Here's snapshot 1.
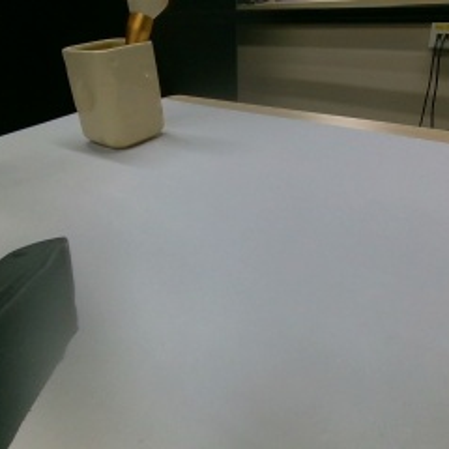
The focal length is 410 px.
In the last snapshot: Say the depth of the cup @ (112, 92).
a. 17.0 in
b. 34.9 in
a. 17.0 in
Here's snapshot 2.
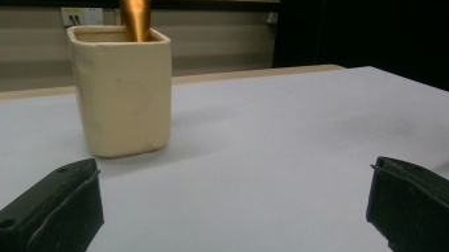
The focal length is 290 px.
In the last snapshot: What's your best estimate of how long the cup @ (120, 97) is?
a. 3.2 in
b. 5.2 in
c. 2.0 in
b. 5.2 in
